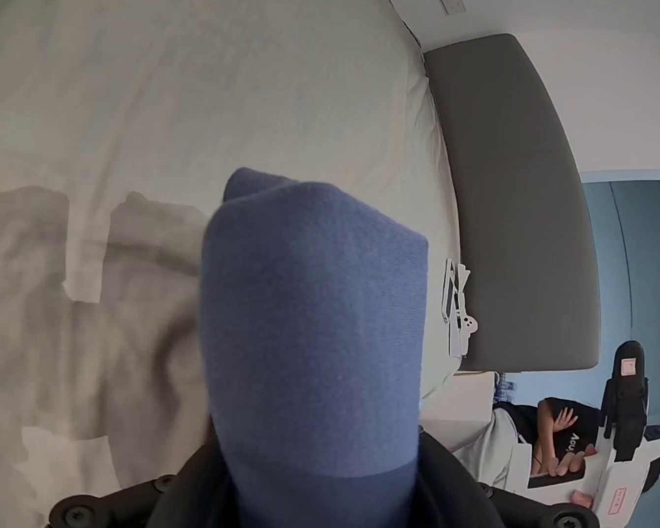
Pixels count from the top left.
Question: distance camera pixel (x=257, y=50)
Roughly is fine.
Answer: ~21 centimeters

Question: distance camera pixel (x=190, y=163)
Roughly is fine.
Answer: ~16 centimeters

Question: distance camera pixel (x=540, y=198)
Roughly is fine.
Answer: ~78 centimeters

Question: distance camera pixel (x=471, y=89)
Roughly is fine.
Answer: ~97 centimeters

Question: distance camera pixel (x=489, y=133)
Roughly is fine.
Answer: ~91 centimeters

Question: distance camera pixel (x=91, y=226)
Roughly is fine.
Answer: ~11 centimeters

